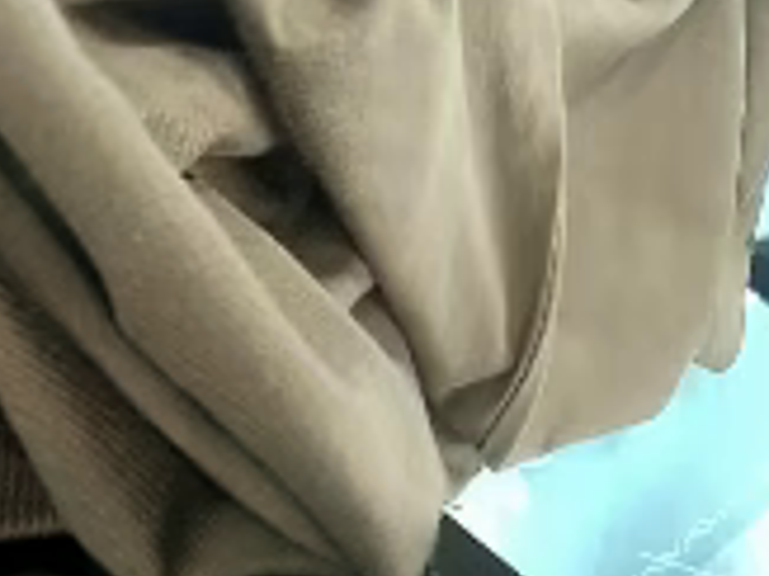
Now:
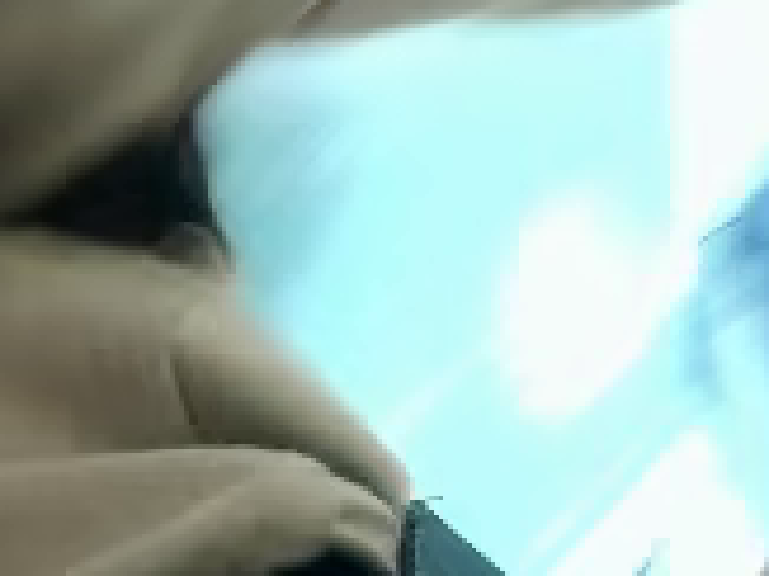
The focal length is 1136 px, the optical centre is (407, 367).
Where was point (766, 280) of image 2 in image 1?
out of view
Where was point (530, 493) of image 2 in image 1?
out of view
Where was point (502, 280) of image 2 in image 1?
out of view
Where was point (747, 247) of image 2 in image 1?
out of view
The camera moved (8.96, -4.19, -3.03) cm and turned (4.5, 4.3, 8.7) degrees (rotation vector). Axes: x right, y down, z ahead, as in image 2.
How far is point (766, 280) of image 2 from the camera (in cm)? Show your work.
In image 1: out of view, so can't triangulate
Depth by eye ≈ 79.4 cm
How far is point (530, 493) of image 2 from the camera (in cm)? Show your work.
In image 1: out of view, so can't triangulate
Depth by eye ≈ 59.6 cm
